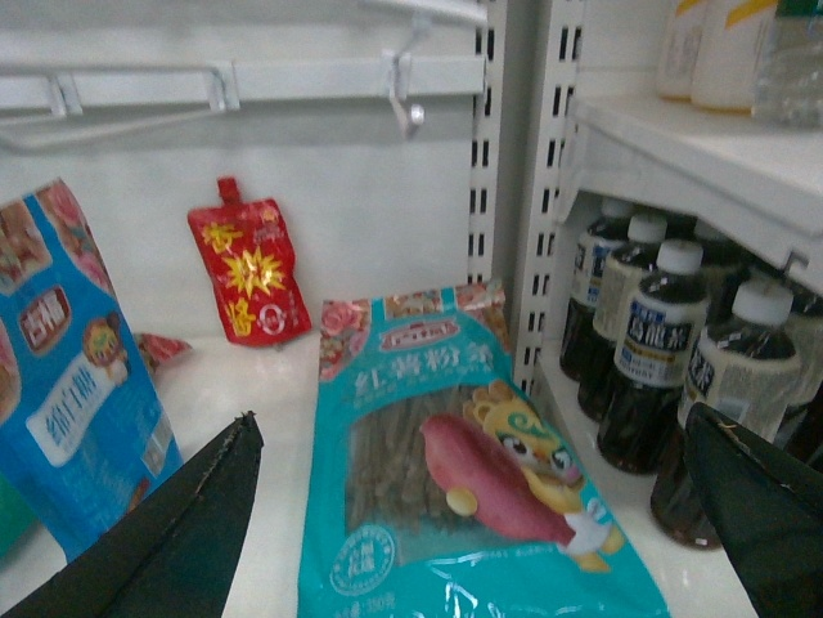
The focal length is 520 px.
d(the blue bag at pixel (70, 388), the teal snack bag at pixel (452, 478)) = 9 in
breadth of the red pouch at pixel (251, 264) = 4 in
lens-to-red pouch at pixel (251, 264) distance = 21 in
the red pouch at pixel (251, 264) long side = 7 in
